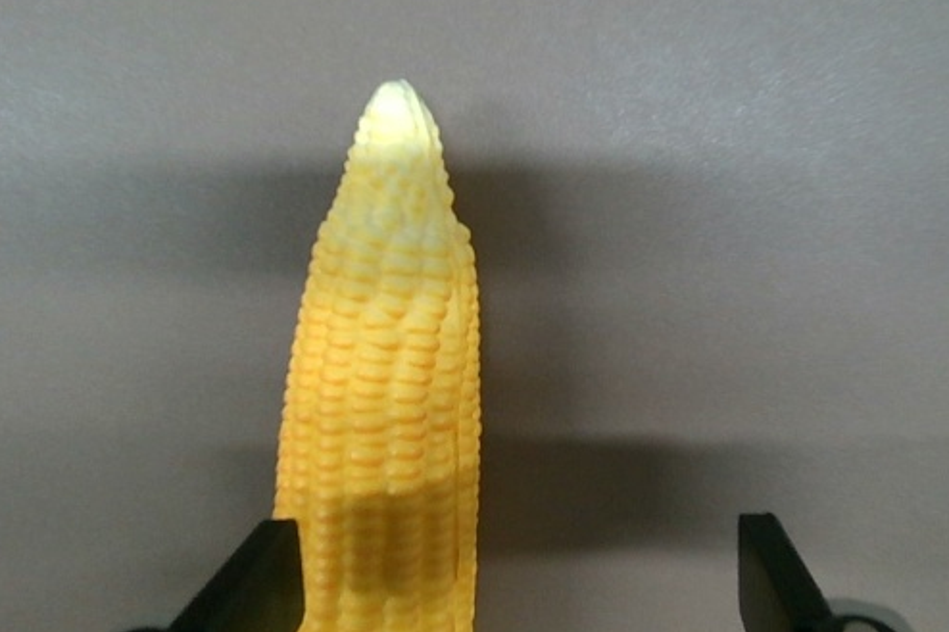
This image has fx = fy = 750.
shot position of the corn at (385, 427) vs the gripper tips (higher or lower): higher
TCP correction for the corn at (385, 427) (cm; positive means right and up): [-3, 2]
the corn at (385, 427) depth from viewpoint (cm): 16
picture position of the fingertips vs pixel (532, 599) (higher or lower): higher
